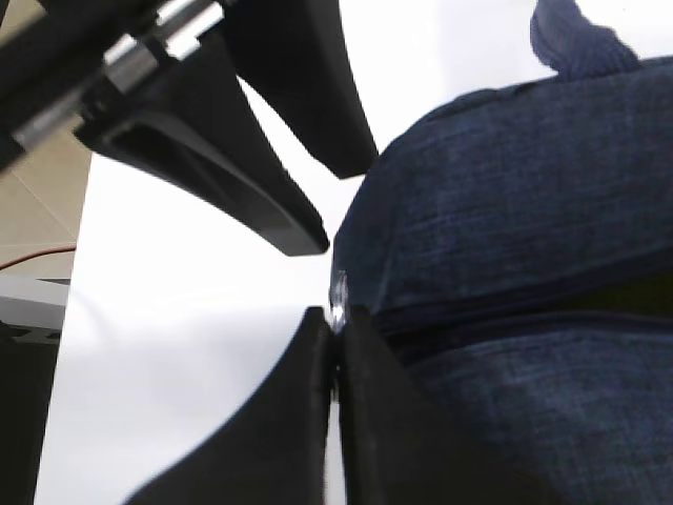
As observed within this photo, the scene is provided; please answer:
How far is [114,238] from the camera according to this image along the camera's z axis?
0.332m

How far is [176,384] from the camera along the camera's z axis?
0.294 metres

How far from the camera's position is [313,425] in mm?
74

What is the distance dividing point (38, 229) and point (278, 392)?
1458mm

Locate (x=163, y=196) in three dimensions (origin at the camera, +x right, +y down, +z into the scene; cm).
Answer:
(-11.6, -2.5, 34.3)

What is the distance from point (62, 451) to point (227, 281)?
0.126 metres

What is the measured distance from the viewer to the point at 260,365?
295 millimetres

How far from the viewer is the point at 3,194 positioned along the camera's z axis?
137.1 centimetres

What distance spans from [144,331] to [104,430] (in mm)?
56

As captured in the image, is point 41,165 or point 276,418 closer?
point 276,418

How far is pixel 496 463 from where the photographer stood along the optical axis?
0.210 ft

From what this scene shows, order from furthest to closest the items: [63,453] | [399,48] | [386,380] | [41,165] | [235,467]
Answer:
1. [41,165]
2. [399,48]
3. [63,453]
4. [386,380]
5. [235,467]

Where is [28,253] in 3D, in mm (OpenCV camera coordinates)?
(-771, 49, 1295)

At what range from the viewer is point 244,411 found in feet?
0.257

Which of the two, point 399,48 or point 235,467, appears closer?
point 235,467

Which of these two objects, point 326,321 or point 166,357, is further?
point 166,357

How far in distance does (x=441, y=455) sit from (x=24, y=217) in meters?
1.523

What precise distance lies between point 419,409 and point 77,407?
275mm

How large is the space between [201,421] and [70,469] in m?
0.072

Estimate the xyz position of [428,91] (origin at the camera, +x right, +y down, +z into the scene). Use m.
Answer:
(0.065, -0.103, 0.373)

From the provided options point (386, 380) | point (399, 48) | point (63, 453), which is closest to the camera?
point (386, 380)

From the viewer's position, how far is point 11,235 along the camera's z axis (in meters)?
1.330

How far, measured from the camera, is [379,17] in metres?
0.404
